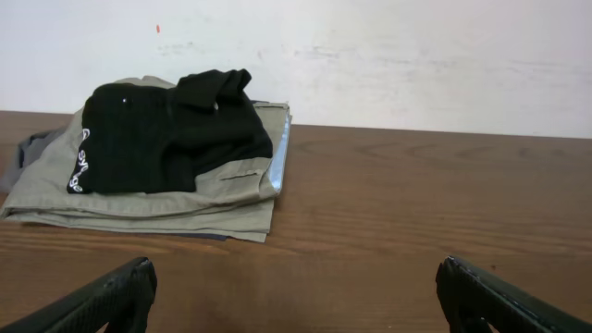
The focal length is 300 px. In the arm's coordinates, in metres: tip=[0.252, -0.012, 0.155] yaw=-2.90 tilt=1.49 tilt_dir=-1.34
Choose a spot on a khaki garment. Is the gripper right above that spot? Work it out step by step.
Khaki garment: pixel (213, 211)
Where the gripper would land: below the image
Error right in the image ≈ -0.077 m
Error up in the image ≈ 0.188 m
Image right, in the arm's axes = (cos(yaw), sin(yaw)) = (cos(-2.90), sin(-2.90)) = (-0.971, -0.239)
Image up, in the arm's axes = (-sin(yaw), cos(yaw)) = (0.239, -0.971)
Move = error right * image right + error up * image up = -0.077 * (-0.971, -0.239) + 0.188 * (0.239, -0.971) = (0.120, -0.164) m
Target = tip + move = (0.252, -0.012) + (0.120, -0.164) = (0.372, -0.176) m
Length of the move = sqrt(0.120^2 + (-0.164)^2) = 0.203 m
Lined up (within 0.02 m)? 0.203 >= 0.02, so no
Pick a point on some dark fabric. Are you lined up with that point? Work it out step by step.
Dark fabric: pixel (163, 133)
Where the gripper would land: below the image
Error right in the image ≈ -0.145 m
Error up in the image ≈ 0.245 m
Image right, in the arm's axes = (cos(yaw), sin(yaw)) = (cos(-2.90), sin(-2.90)) = (-0.971, -0.239)
Image up, in the arm's axes = (-sin(yaw), cos(yaw)) = (0.239, -0.971)
Move = error right * image right + error up * image up = -0.145 * (-0.971, -0.239) + 0.245 * (0.239, -0.971) = (0.199, -0.203) m
Target = tip + move = (0.252, -0.012) + (0.199, -0.203) = (0.451, -0.215) m
Length of the move = sqrt(0.199^2 + (-0.203)^2) = 0.284 m
Lined up (within 0.02 m)? 0.284 >= 0.02, so no
